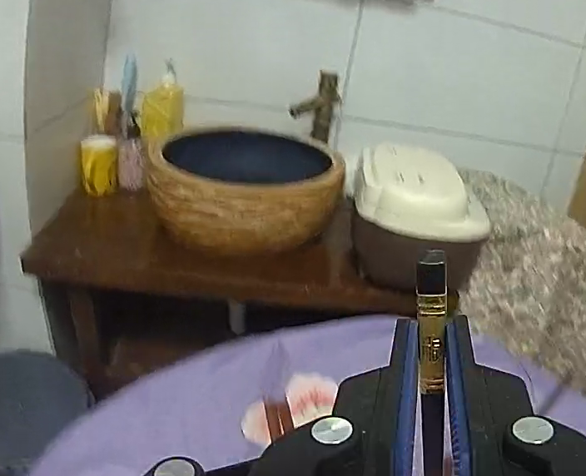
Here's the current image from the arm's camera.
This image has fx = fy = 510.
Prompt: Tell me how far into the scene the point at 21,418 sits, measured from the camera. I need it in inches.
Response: Depth: 31.7 inches.

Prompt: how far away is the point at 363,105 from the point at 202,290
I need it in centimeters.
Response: Straight line: 61.3 centimeters.

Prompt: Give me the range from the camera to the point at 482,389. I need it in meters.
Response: The point at 482,389 sits about 0.087 meters away.

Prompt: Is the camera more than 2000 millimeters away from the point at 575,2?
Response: No.

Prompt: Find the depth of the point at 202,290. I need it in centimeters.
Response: Maybe 84.3 centimeters.

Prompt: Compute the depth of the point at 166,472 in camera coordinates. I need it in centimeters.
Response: It's about 7.7 centimeters away.

